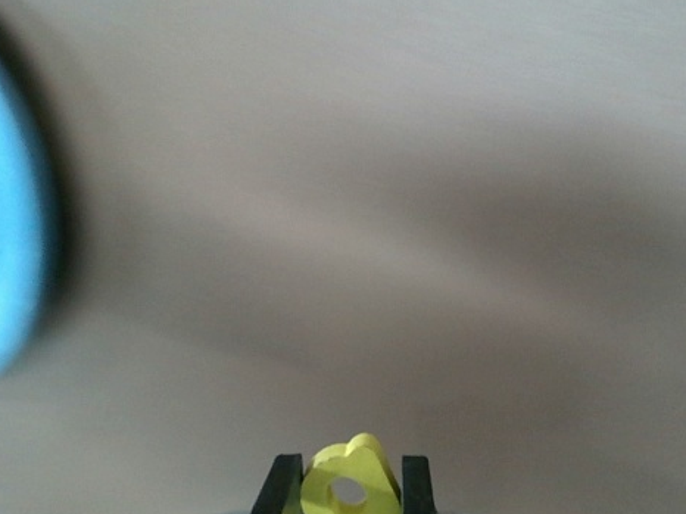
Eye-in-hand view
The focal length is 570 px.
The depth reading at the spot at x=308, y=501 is 152mm.
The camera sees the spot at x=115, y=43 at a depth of 221mm.
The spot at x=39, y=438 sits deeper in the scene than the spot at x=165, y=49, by 79mm.
